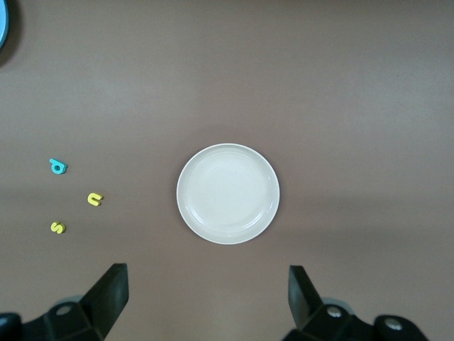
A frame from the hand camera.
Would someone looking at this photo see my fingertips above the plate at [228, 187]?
No.
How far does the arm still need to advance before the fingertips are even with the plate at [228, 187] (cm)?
The plate at [228, 187] is 38.1 cm ahead.
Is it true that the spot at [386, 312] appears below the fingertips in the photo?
Yes.
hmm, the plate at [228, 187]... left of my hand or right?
Right!
